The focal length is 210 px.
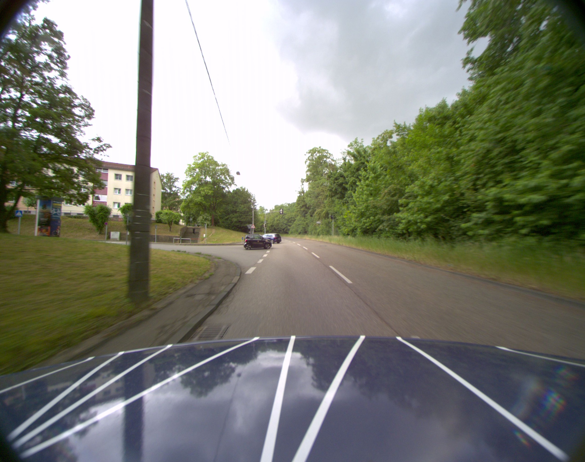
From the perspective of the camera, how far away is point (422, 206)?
8.78 meters

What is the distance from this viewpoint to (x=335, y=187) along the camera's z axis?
87.5 feet

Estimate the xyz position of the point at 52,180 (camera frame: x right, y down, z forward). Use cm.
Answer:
(-1634, -356, 1389)

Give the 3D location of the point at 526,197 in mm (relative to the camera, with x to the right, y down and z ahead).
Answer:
(6715, -1025, 5917)

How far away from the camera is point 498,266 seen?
5.42 meters

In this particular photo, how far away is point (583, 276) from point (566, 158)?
2837 mm

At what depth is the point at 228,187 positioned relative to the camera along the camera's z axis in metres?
63.2

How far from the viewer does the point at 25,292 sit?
3867 mm

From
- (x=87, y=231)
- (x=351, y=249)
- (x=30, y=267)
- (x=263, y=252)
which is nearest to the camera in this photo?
(x=30, y=267)

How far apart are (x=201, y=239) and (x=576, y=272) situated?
39670mm

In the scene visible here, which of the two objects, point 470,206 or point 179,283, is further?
point 470,206

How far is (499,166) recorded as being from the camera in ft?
22.4

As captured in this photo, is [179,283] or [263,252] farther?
[263,252]

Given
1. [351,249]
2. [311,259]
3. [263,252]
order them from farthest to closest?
[263,252], [351,249], [311,259]

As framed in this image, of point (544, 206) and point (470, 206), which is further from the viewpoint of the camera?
point (470, 206)

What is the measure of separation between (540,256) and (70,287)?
10639 millimetres

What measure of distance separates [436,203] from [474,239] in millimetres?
2672

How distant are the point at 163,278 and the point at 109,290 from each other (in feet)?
5.17

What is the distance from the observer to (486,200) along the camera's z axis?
6595 mm

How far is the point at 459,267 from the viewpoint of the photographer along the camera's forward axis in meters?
6.43

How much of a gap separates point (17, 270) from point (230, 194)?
5866 cm

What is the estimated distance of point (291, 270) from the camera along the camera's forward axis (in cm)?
910

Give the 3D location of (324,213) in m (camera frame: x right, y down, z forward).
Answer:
(4.98, -3.08, 32.81)
